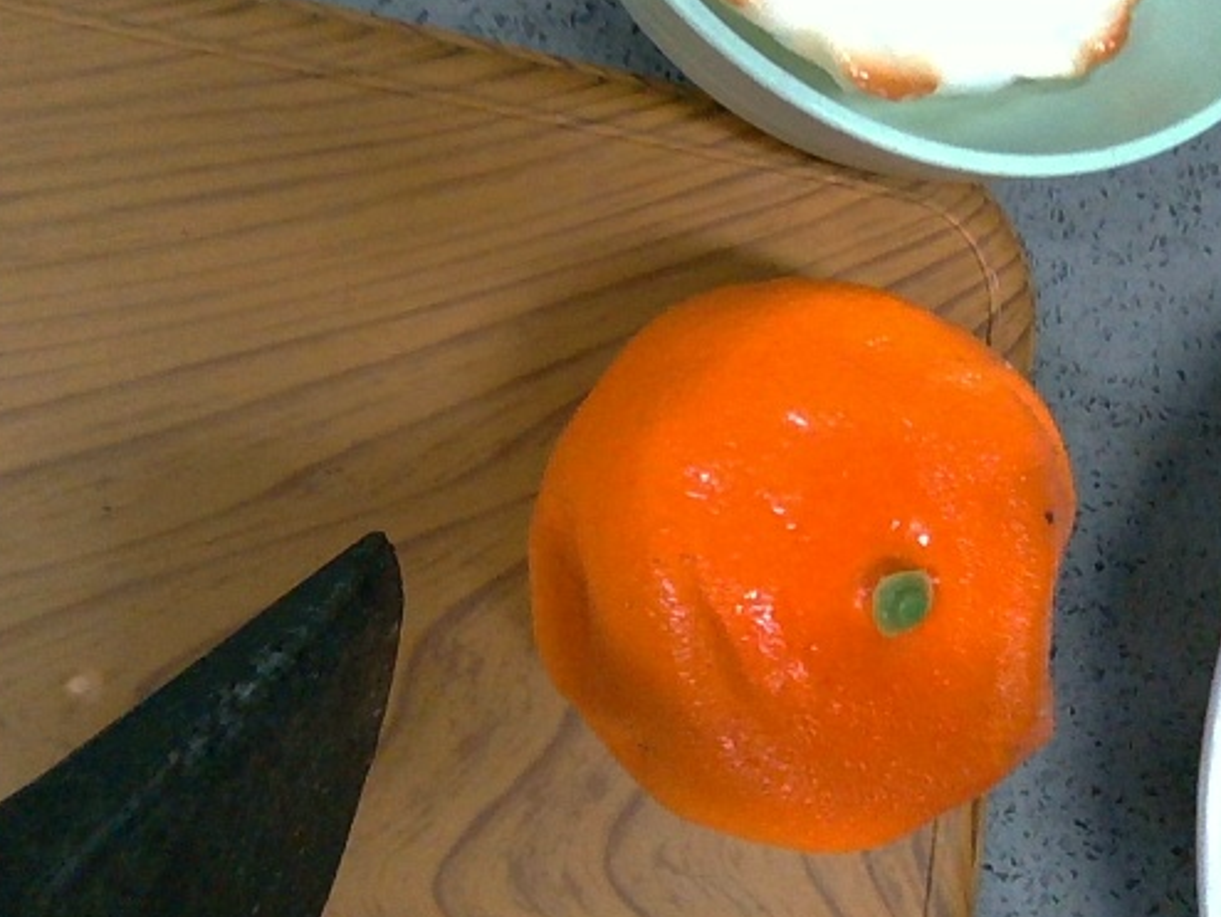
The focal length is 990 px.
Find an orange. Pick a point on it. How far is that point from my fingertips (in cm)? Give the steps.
Where the fingertips would meet: pixel (813, 574), depth ~ 10.2 cm
Orange: pixel (804, 510), depth ~ 10.8 cm
Forward = object depth - fingertip depth = 10.8 - 10.2 = 0.6 cm
Right of the fingertips ~ 0.0 cm
Down from the fingertips ~ -0.6 cm
Total distance = sqrt(forward**2 + right**2 + down**2) = sqrt(0.6**2 + 0.0**2 + (-0.6)**2) = 0.8 cm
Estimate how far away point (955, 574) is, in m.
0.110
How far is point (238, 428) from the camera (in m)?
0.141
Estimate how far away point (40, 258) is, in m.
0.136
